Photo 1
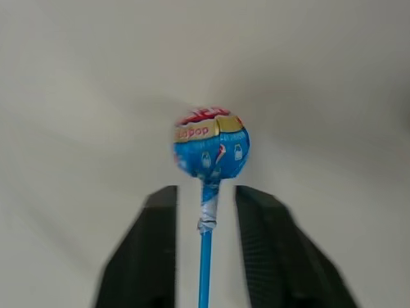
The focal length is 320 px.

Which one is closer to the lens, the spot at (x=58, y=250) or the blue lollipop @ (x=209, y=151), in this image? blue lollipop @ (x=209, y=151)
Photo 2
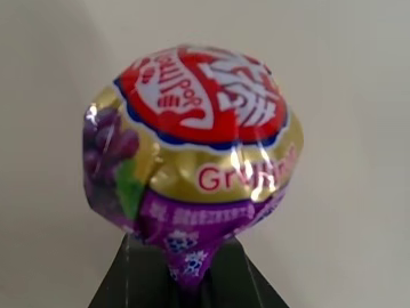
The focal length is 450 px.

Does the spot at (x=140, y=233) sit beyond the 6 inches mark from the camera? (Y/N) N.
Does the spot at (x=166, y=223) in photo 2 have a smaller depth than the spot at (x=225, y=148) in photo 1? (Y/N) Y.
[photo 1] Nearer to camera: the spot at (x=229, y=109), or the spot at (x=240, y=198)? spot at (x=240, y=198)
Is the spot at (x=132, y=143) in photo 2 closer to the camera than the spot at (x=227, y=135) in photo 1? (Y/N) Y.
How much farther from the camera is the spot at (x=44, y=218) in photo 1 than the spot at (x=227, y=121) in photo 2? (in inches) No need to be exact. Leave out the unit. 4
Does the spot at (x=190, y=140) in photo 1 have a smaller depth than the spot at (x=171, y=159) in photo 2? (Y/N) N.
